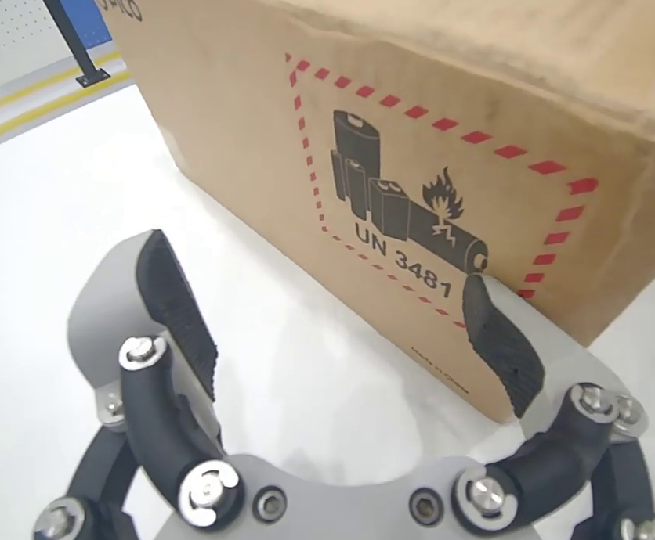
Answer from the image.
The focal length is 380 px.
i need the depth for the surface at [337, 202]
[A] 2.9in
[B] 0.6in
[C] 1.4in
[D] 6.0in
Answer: [D]
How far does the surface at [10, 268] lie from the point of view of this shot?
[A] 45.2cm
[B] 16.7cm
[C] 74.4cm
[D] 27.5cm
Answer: [D]
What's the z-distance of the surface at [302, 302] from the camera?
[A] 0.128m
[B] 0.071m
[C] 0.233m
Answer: [C]
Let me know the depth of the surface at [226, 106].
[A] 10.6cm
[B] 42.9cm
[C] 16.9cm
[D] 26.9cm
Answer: [C]
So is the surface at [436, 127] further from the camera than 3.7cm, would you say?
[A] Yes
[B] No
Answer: [A]
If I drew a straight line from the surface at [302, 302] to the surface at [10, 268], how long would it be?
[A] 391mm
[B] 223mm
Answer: [B]
